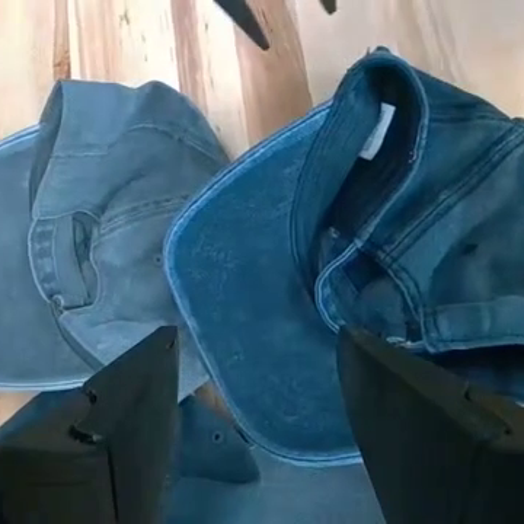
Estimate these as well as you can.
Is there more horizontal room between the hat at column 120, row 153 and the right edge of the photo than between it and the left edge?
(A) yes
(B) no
(A)
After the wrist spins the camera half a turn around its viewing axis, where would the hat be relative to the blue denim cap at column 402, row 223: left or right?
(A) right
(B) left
(A)
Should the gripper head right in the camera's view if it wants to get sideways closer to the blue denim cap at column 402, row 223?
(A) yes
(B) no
(A)
